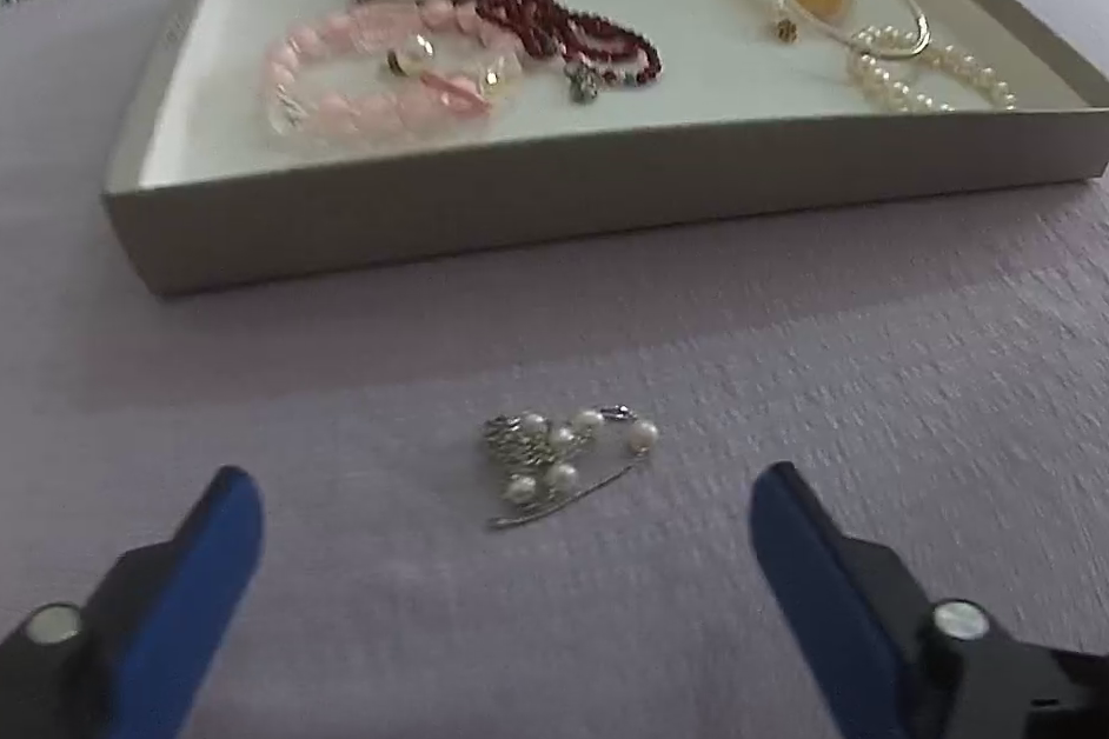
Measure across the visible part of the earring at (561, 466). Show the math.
Physical span ≈ 2.9 cm
Opposite edges: (502, 471), (644, 459)
Apparent span = √((644 − 502)² + (471 − 459)²) = 143 px
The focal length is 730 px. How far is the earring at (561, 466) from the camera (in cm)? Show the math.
Distance = focal length × physical span / apparent span = 730 × 2.9 / 143 = 14.8 cm
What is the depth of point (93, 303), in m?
0.17
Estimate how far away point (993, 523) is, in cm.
12.7
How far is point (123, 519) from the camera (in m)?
0.13
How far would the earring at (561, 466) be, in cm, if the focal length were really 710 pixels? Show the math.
Distance = focal length × physical span / apparent span = 710 × 2.9 / 143 = 14.4 cm
